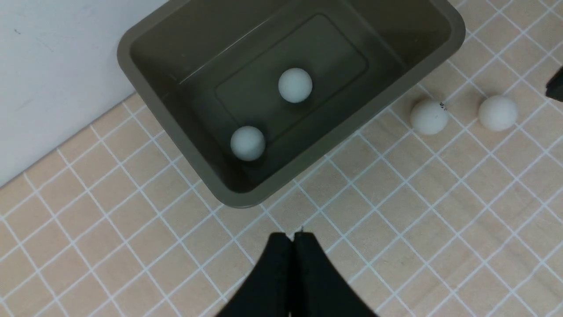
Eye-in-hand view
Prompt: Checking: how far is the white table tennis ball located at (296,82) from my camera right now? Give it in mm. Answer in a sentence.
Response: The camera sees the white table tennis ball located at (296,82) at a depth of 440 mm.

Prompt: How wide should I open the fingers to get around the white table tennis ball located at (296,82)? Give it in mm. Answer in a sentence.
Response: The breadth of the white table tennis ball located at (296,82) is about 38 mm.

